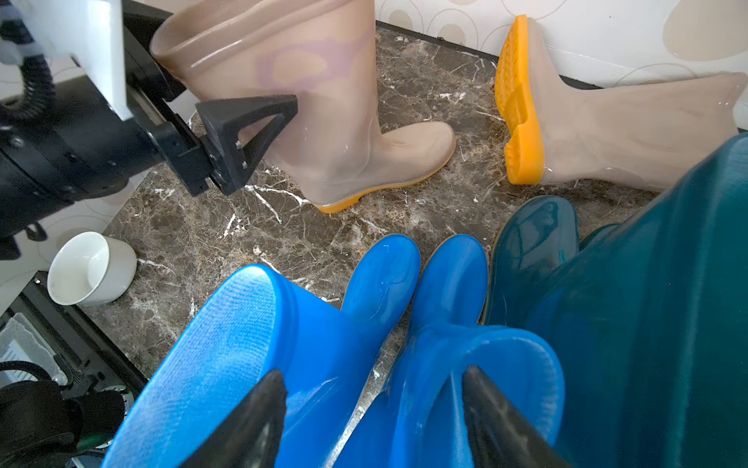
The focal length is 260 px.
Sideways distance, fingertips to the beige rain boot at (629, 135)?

Right by 331 millimetres.

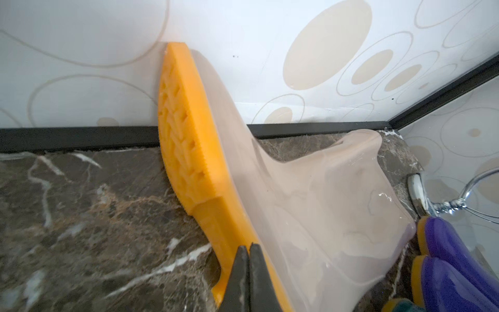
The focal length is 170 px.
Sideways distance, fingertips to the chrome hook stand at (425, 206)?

Right by 320 millimetres.

